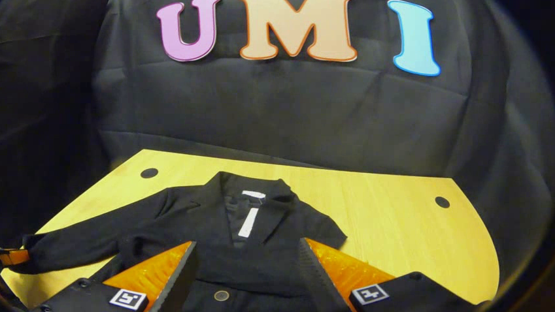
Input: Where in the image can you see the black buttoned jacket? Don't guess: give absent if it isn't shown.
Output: x=248, y=307
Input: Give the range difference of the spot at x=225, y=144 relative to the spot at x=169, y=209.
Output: The spot at x=225, y=144 sits 0.378 m further back.
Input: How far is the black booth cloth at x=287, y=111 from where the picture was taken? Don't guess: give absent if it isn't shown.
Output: Its depth is about 0.682 m.
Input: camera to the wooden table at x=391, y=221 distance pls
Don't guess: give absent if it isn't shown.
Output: It's about 0.403 m away.
